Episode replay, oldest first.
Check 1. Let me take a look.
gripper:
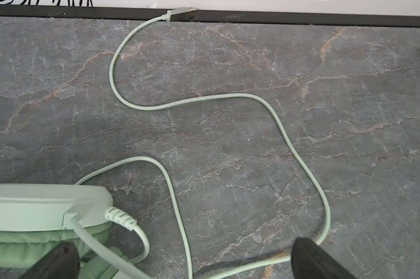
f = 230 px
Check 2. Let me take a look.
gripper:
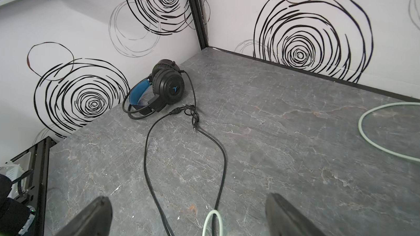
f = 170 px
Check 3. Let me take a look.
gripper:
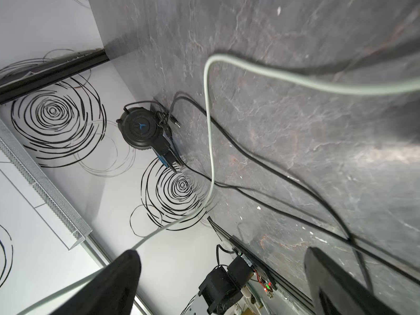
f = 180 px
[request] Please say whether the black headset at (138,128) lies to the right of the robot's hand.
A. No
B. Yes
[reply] A
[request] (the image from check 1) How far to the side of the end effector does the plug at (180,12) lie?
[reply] Left by 0.2cm.
